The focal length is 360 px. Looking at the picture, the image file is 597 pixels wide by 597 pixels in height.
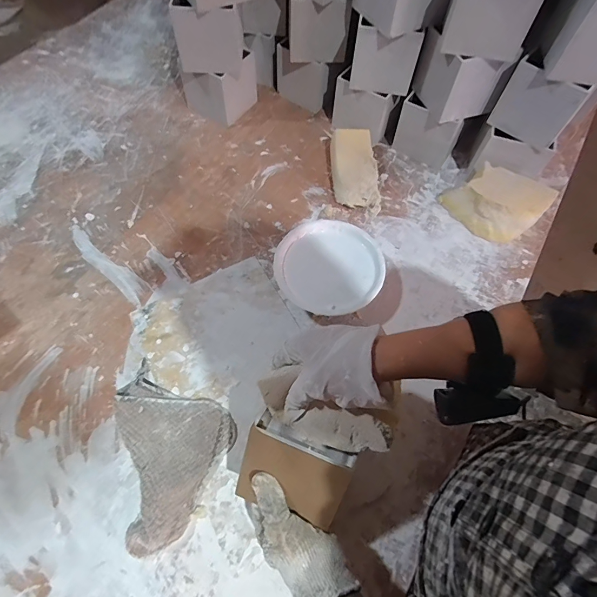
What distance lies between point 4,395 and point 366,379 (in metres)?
0.542

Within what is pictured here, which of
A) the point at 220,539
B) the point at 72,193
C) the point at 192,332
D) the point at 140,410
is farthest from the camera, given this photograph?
the point at 72,193

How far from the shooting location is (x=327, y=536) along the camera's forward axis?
386mm

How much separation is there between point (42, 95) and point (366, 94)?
71.9 centimetres

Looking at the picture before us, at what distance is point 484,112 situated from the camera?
660 millimetres

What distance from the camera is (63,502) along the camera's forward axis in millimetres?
474

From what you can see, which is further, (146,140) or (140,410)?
(146,140)

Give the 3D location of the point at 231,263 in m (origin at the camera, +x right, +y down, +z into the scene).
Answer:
(-0.118, -0.062, 0.642)

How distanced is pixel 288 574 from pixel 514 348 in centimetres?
30.4

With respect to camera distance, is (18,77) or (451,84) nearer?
(451,84)

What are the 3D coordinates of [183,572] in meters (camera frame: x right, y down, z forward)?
(-0.140, 0.333, 0.443)

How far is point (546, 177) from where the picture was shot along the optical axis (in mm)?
735

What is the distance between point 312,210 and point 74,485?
0.573 meters

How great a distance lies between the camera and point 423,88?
0.658 metres

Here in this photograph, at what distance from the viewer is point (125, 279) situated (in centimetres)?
62.5

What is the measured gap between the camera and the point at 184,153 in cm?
76.1

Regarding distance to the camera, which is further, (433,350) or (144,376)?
(144,376)

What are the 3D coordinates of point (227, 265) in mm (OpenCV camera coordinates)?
(-124, -57, 640)

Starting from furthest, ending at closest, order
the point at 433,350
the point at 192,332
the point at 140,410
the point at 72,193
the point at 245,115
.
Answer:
1. the point at 245,115
2. the point at 72,193
3. the point at 192,332
4. the point at 140,410
5. the point at 433,350

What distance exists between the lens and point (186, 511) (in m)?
0.461

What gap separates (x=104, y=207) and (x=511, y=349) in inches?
27.83

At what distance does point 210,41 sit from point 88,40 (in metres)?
0.487

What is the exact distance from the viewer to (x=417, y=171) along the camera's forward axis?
2.462ft
